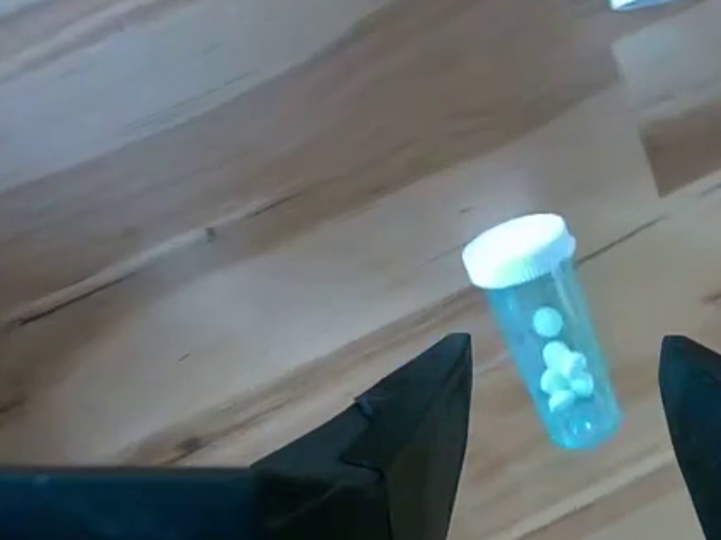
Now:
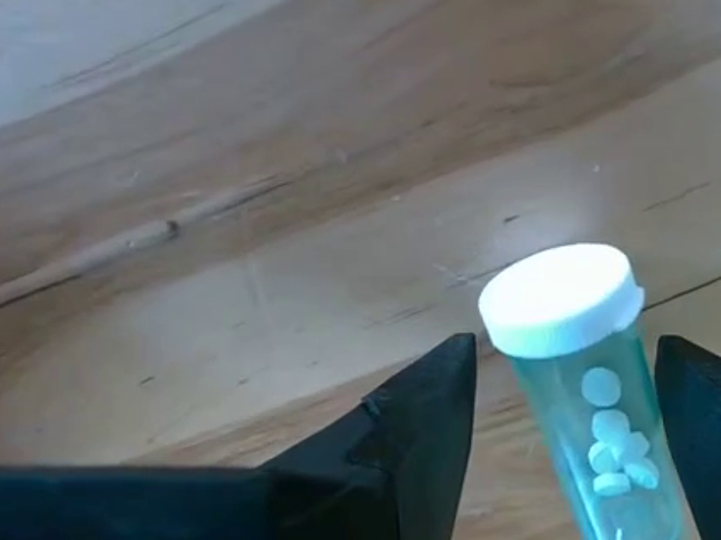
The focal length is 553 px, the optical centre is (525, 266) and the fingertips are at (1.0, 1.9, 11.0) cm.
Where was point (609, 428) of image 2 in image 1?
[557, 355]
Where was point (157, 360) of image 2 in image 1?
[194, 340]
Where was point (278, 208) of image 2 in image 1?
[294, 212]
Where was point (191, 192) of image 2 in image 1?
[227, 204]
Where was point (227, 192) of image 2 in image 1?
[253, 203]
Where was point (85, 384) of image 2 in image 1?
[133, 365]
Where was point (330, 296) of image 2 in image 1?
[336, 278]
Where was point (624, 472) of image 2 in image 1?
[570, 388]
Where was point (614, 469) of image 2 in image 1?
[562, 386]
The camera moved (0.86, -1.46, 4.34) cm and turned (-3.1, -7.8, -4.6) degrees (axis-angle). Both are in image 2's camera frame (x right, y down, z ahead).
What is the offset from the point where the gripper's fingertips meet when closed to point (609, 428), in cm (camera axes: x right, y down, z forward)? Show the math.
Same point in image 1: (557, 355)
Lens distortion: small
With the camera's turn undone = (557, 355) rotated by (3.1, 7.8, 4.6) degrees = (627, 331)
Shift in y = 331 - 428 = -97 px
Pixels from centre = 331 - 266 = 65 px
Depth = (focal length * move down - pixels from centre * move ahead) / shift = (553 * (-1.46) - 65 * 4.34) / (-97) = (-807.38 - 282.1) / (-97) = -1089.48 / (-97) = 11.2 cm
Right of the camera = (x - centre x) * depth / focal length = (609 - 525) * 11.2 / 553 = 1.7 cm
Down from the camera = (y - centre y) * depth / focal length = (428 - 266) * 11.2 / 553 = 3.3 cm
From the fingertips = (right, down, depth) - fingertips = (1.7, 3.3, 11.2) - (1.0, 1.9, 11.0) = (0.7, 1.4, 0.2) cm
Between the fingers? maybe
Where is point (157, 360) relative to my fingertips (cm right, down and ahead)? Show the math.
Same point in image 1: (194, 340)
Lens distortion: small
With the camera's turn undone = (194, 340) rotated by (3.1, 7.8, 4.6) degrees = (287, 284)
Shift in x = 287 - 157 = 130 px
Pixels from centre = 287 - 525 = -238 px
Depth = (focal length * move right - pixels from centre * move ahead) / shift = (553 * 0.86 - (-238) * 4.34) / 130 = (475.58 - (-1032.92)) / 130 = 1508.5 / 130 = 11.6 cm
Right of the camera = (x - centre x) * depth / focal length = (157 - 525) * 11.6 / 553 = -7.7 cm
Down from the camera = (y - centre y) * depth / focal length = (360 - 266) * 11.6 / 553 = 2.0 cm
From the fingertips = (right, down, depth) - fingertips = (-7.7, 2.0, 11.6) - (1.0, 1.9, 11.0) = (-8.7, 0.1, 0.6) cm
Between the fingers? no
